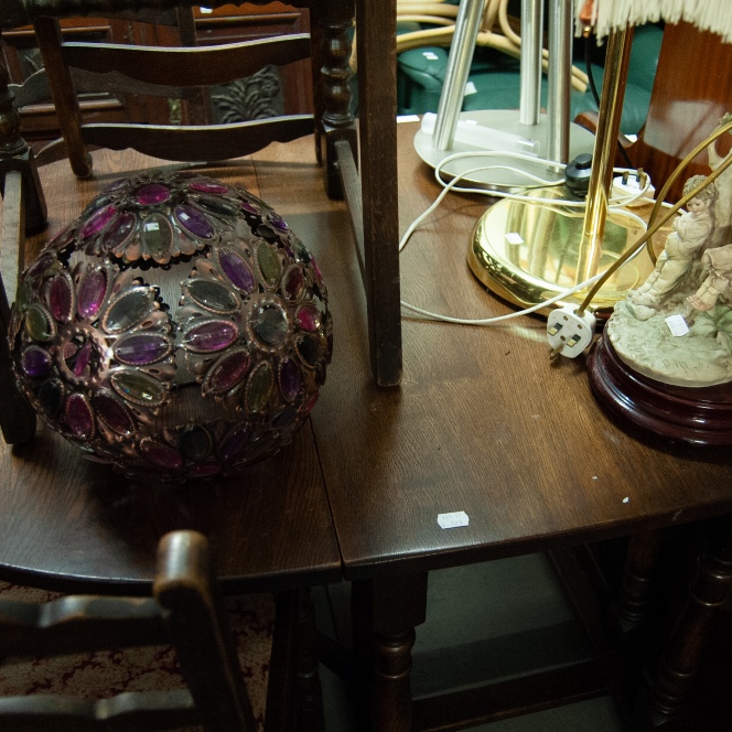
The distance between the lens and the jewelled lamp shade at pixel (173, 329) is 90.9 centimetres.
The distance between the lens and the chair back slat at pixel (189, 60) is 151.7 centimetres.
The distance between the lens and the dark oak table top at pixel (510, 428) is 112.2 centimetres.
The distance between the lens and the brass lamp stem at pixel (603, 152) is 123.9 centimetres.
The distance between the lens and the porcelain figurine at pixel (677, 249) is 105.9 centimetres.
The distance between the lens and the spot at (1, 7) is 124.8 centimetres.
